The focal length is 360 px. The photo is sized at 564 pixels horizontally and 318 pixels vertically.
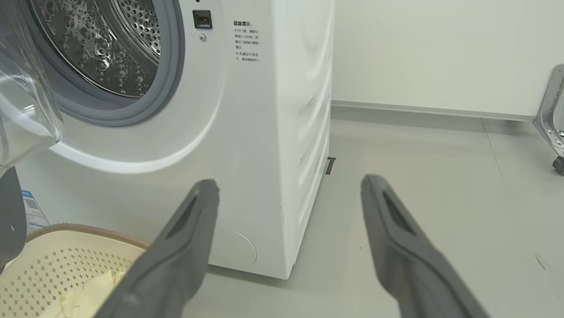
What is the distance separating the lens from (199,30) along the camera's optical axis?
433 mm

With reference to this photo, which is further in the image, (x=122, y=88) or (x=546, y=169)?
(x=546, y=169)

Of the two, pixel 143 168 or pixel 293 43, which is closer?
pixel 293 43

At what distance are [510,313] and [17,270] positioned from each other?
2.629ft

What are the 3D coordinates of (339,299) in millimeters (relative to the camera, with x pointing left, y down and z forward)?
(-99, 242, 642)

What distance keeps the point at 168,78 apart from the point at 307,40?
8.19 inches

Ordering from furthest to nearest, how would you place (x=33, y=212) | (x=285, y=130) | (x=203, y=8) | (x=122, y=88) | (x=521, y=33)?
(x=521, y=33), (x=33, y=212), (x=122, y=88), (x=285, y=130), (x=203, y=8)

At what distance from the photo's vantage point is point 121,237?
1.935ft

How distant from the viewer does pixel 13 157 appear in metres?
0.345

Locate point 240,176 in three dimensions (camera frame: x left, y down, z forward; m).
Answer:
(0.060, 0.026, 0.529)

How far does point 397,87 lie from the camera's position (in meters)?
1.036

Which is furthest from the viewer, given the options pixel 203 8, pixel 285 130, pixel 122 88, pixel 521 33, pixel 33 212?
pixel 521 33

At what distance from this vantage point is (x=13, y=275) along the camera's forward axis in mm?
581

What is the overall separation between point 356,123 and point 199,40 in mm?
799

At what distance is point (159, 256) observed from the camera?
0.082m

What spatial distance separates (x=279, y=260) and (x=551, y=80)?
88.7cm

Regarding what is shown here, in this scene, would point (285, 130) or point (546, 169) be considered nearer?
point (285, 130)

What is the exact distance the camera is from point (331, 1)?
0.670m

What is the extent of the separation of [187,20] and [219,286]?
464 mm

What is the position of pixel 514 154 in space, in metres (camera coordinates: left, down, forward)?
(-0.632, -0.010, 0.977)

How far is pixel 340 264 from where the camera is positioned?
0.701m

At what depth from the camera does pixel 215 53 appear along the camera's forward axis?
17.48 inches

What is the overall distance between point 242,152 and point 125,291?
1.410 ft
